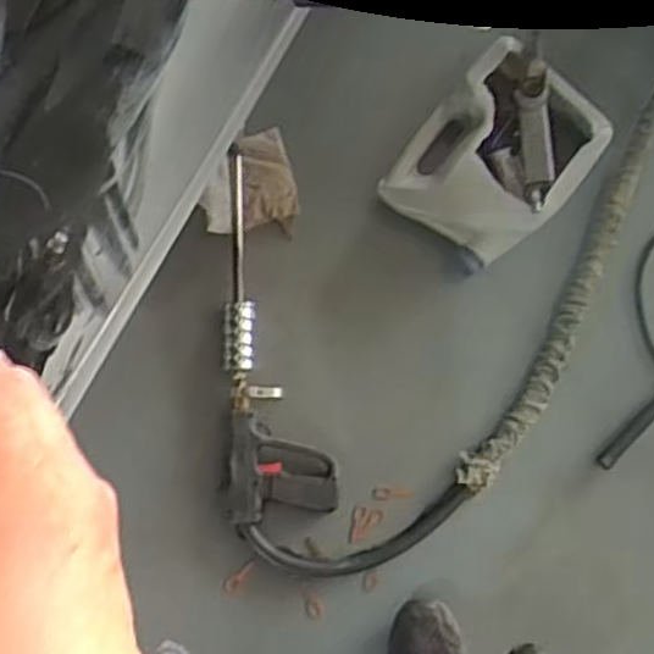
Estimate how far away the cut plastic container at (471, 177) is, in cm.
125.9
